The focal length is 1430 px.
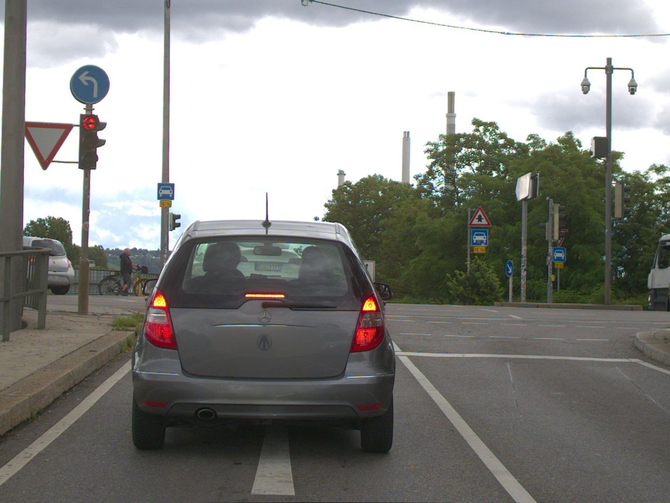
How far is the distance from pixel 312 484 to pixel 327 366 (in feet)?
2.87

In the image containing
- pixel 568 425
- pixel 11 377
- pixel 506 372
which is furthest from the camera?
pixel 506 372

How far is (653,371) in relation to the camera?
17.0 meters

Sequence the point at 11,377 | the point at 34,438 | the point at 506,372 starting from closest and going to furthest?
the point at 34,438
the point at 11,377
the point at 506,372

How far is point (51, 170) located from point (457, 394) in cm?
1015

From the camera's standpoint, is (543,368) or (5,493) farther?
(543,368)

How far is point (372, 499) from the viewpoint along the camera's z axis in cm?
872

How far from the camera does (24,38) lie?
18555mm

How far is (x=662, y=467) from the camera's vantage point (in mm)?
9506

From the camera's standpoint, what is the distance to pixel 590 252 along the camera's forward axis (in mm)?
64982

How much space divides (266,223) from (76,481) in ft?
7.18

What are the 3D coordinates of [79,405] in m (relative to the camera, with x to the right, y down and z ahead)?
(-2.13, 1.28, 11.98)

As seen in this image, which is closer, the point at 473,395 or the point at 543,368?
the point at 473,395

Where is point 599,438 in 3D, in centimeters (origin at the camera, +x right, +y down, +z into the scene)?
(201, 141, 1097)

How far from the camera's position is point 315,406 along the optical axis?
8.94 meters

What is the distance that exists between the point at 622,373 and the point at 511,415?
4.58 metres

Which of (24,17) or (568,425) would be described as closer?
(568,425)

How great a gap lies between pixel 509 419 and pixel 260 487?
150 inches

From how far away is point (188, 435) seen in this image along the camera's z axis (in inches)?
371

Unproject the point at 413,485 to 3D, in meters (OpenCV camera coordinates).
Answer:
(0.47, 1.40, 8.65)

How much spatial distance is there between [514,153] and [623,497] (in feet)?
234

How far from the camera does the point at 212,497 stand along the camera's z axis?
26.4 feet

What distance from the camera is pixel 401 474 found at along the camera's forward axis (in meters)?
8.97
